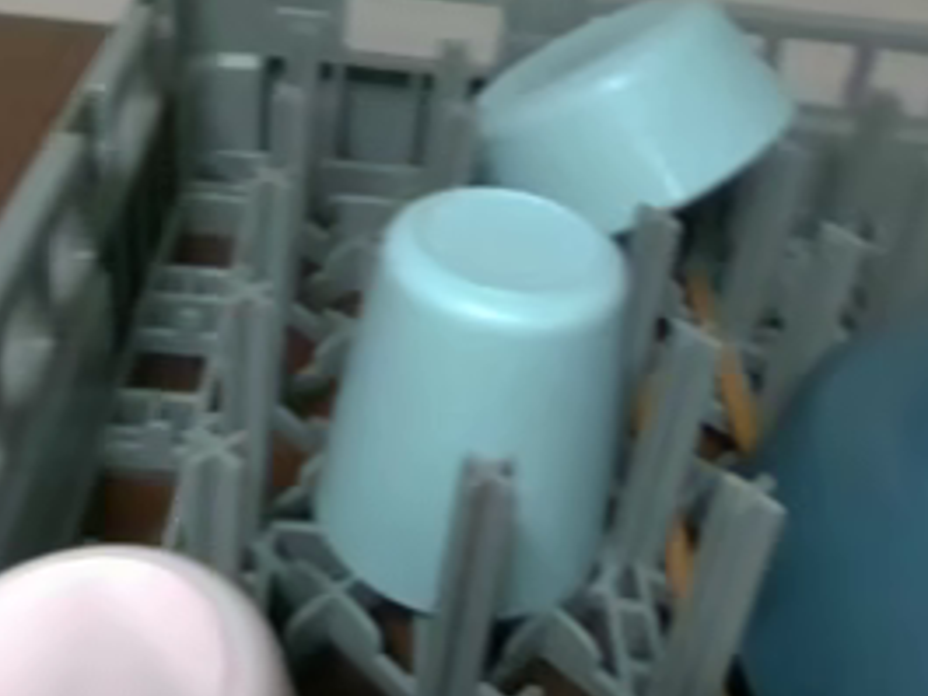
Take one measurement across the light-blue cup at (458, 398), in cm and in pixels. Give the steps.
Actual span ~ 6.5 cm
Opposite edges: (345, 377), (620, 429)
Apparent span = sqrt((620 - 345)**2 + (429 - 377)**2) = 280 px
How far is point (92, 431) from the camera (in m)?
0.310
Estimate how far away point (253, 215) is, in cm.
37.8
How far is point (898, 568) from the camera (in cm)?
21.0
